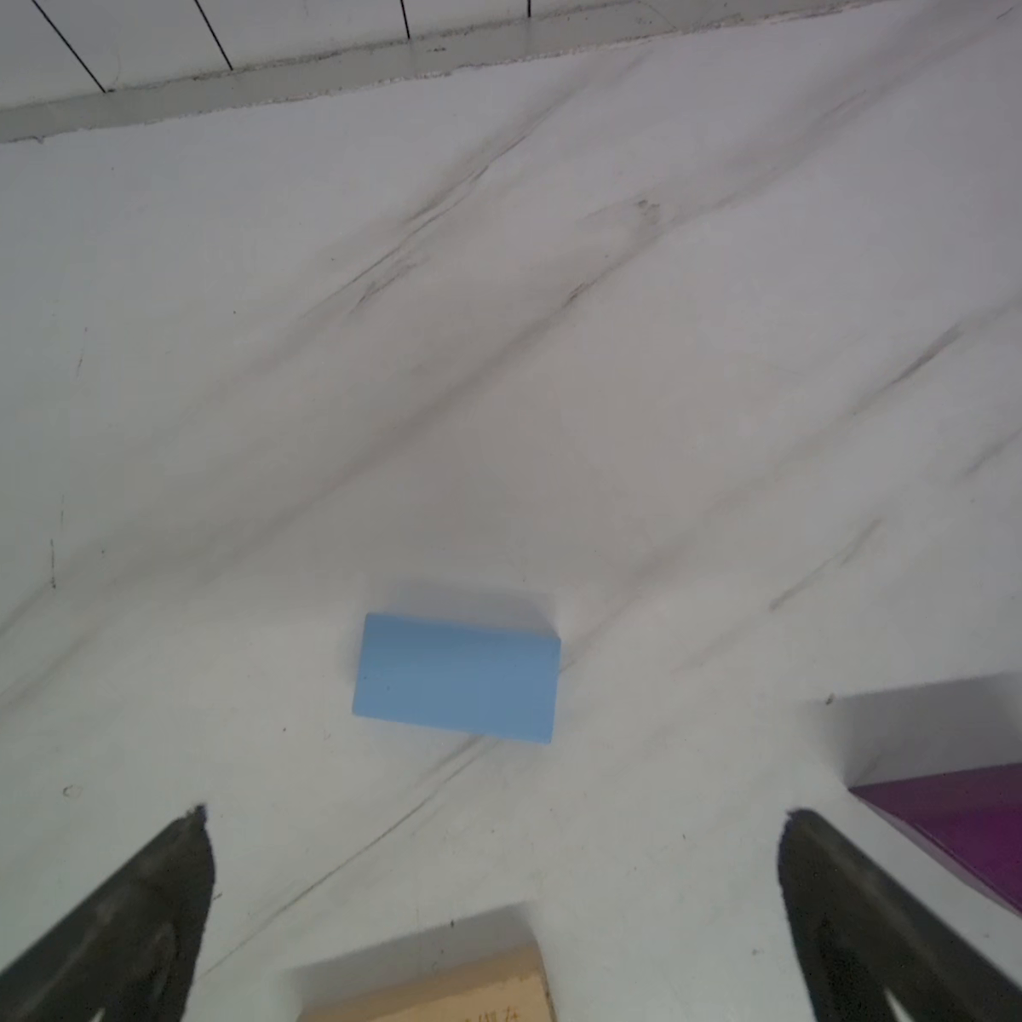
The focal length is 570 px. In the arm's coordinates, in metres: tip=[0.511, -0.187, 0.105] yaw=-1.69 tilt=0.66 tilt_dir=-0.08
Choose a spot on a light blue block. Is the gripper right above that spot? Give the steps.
Light blue block: pixel (448, 675)
Spot straight below the gripper: (476, 738)
Offset right in the picture ≈ -0.008 m
Offset up in the picture ≈ 0.019 m
Picture right, in the arm's axes = (cos(yaw), sin(yaw)) = (cos(-1.69), sin(-1.69)) = (-0.119, -0.993)
Picture up, in the arm's axes = (-sin(yaw), cos(yaw)) = (0.993, -0.119)
Move = offset right · picture right + offset up · picture up = -0.008 · (-0.119, -0.993) + 0.019 · (0.993, -0.119) = (0.020, 0.006) m
Target = tip + move = (0.511, -0.187) + (0.020, 0.006) = (0.531, -0.181) m
Distance to move = √(0.020² + 0.006²) = 0.021 m
Lined up (within 0.02 m)? 0.021 ≥ 0.02, so no
